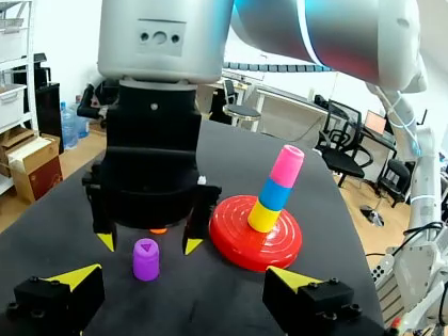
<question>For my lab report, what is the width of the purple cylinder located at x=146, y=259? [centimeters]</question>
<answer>around 3.9 centimeters</answer>
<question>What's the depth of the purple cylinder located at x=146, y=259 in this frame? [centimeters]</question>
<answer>around 29.1 centimeters</answer>
